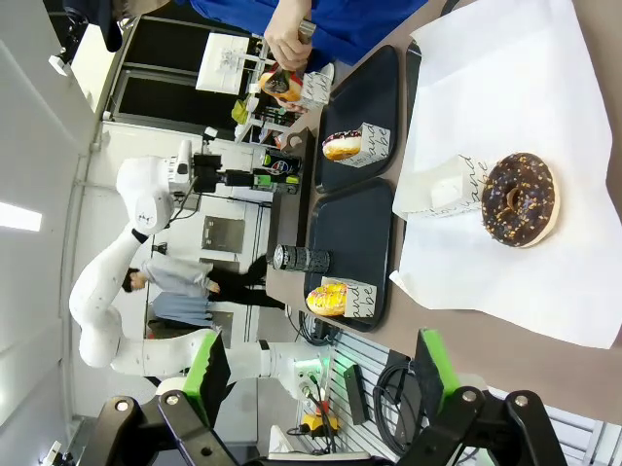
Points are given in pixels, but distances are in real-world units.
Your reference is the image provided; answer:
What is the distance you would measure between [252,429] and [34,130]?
4.091m

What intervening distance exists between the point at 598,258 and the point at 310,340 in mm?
918

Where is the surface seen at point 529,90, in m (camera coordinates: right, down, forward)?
(0.238, -0.157, 0.312)

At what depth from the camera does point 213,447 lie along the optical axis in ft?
0.234

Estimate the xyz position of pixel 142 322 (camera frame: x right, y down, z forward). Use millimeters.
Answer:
(-2032, 1071, 3827)

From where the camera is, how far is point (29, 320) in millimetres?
2567

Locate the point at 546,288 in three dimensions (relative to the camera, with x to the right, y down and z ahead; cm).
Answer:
(22.1, 5.1, 27.6)

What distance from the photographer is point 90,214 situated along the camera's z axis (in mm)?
3702

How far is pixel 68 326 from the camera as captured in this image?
3.408 metres

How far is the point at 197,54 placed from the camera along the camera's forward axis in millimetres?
4196

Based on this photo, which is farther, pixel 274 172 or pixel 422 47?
pixel 274 172

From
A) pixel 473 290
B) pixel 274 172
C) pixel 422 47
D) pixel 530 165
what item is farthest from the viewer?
pixel 274 172

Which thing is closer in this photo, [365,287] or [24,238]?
[365,287]

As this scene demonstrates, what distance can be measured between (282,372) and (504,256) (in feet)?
2.838

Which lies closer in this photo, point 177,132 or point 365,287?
point 365,287

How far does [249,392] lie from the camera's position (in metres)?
3.912

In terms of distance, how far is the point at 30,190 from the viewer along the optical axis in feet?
8.139

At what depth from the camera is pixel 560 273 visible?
263 millimetres

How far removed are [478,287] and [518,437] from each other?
0.302 metres

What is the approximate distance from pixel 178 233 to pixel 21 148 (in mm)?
2137

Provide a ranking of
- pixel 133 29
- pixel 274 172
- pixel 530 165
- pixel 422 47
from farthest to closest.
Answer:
pixel 133 29 → pixel 274 172 → pixel 422 47 → pixel 530 165

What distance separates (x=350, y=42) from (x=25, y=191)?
3.109 m

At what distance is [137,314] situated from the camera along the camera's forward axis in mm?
3820
